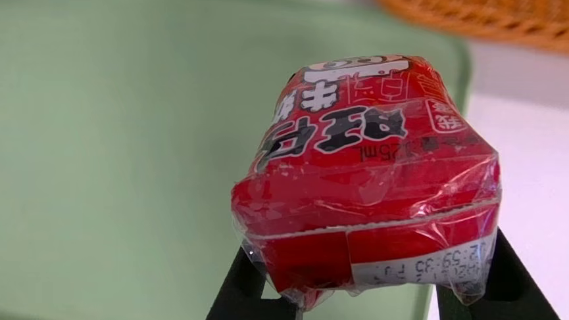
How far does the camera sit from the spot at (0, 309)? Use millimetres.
323
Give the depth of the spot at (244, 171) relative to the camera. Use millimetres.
310
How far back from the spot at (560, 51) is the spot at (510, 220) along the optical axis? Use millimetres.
74
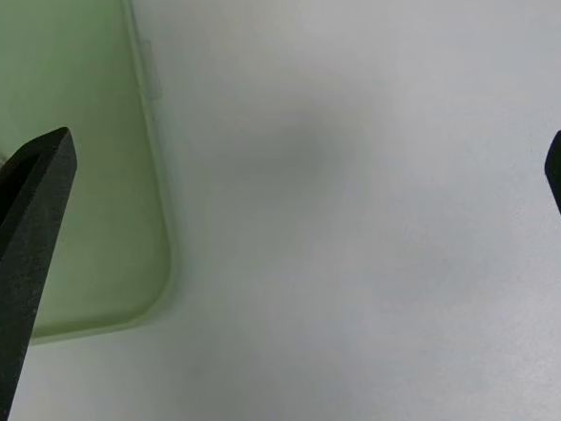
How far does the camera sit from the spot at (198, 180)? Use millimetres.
312
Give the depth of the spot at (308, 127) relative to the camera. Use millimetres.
303
